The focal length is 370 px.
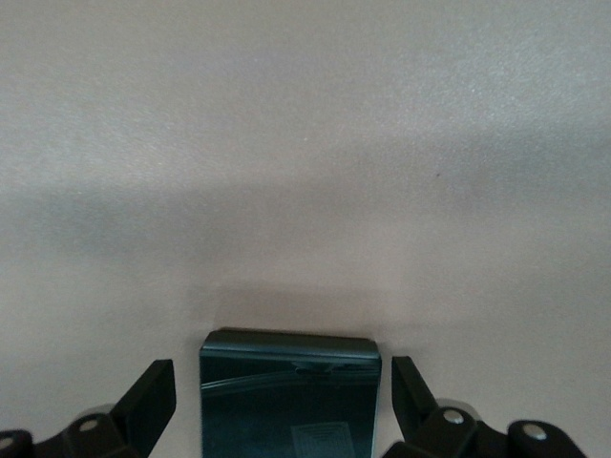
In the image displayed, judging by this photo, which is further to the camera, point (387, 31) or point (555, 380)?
point (555, 380)

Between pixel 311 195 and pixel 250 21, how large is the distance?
6.9 centimetres

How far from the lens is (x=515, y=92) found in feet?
0.455

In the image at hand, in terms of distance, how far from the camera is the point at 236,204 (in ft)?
0.490

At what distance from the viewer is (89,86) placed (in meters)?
0.143

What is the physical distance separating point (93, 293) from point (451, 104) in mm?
166

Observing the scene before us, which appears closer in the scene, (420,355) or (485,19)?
(485,19)

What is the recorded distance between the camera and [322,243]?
0.151m

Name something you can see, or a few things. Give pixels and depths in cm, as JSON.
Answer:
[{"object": "phone", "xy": [290, 397], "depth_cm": 14.5}]

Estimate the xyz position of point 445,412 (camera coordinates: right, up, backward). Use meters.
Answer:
(0.040, -0.053, -0.106)

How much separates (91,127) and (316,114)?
90 mm

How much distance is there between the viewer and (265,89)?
0.142 metres

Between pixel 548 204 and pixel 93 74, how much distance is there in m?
0.186

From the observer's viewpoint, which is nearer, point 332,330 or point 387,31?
point 387,31

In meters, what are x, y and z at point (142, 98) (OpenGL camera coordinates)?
(-0.065, 0.052, -0.143)

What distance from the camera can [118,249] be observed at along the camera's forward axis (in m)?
0.154

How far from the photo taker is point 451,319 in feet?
0.508

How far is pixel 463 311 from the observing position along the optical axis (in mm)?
154
